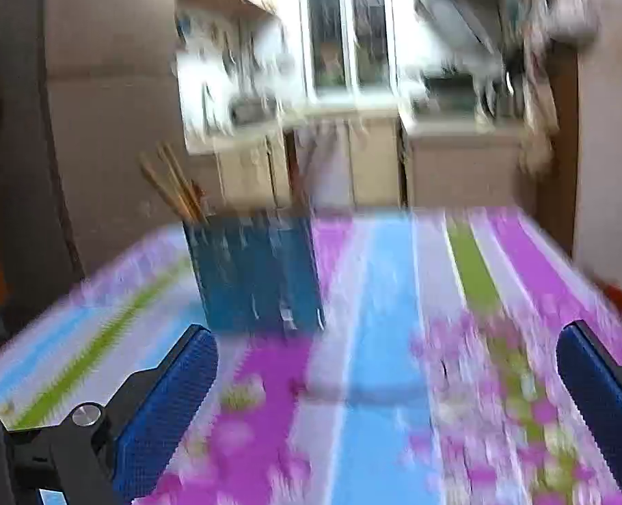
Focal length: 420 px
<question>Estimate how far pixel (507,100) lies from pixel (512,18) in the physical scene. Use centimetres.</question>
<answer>Straight line: 50.5 cm.</answer>
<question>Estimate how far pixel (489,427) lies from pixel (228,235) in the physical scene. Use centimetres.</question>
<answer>Straight line: 30.4 cm.</answer>
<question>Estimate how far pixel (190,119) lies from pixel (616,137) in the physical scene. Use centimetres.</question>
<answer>Straight line: 234.4 cm.</answer>
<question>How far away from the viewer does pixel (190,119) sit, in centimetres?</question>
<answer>Close to 252.1 cm.</answer>
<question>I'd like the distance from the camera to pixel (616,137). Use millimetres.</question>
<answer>Somewhere near 1134 mm.</answer>
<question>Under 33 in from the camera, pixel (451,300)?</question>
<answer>yes</answer>
